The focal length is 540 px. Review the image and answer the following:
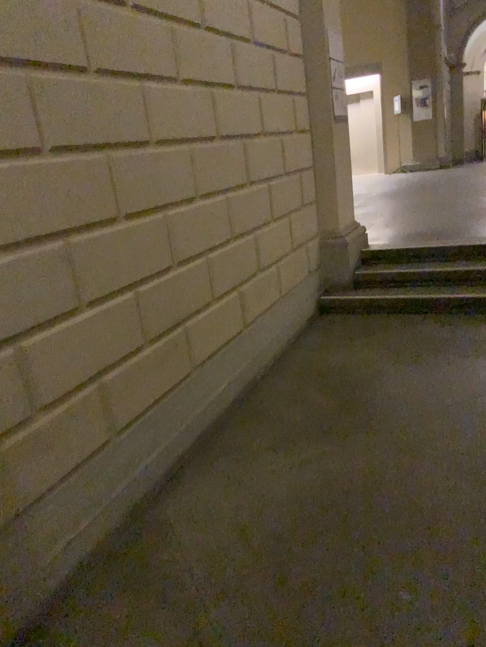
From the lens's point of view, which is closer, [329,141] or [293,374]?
[293,374]

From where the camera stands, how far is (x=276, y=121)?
12.5 ft

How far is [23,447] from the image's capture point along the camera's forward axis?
1739 millimetres

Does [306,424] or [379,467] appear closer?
[379,467]

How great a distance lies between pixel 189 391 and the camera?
2701 mm

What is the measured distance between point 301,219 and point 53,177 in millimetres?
2680

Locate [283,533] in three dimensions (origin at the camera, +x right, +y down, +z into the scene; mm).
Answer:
(156, 814, 2012)

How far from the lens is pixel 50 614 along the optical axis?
1773 mm

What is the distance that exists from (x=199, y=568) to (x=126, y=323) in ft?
3.25

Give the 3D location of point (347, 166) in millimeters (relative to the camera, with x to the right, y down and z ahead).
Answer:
(929, -1326, 4750)

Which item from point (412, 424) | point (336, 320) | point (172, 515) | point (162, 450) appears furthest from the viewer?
point (336, 320)

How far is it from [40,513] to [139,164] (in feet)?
4.71

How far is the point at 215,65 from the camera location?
2.96 metres

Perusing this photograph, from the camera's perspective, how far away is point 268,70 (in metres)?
3.68

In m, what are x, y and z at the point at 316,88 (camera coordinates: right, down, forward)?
(0.63, -1.93, 4.53)

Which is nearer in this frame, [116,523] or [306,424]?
[116,523]

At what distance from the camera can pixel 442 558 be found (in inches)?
70.5

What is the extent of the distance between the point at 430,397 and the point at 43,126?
2247 millimetres

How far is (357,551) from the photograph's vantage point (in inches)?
73.7

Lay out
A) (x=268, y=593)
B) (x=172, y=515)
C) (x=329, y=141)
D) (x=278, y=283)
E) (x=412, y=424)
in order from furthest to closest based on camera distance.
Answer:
(x=329, y=141), (x=278, y=283), (x=412, y=424), (x=172, y=515), (x=268, y=593)

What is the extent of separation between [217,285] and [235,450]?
36.2 inches

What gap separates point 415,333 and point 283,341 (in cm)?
93

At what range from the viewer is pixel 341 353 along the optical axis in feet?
11.9
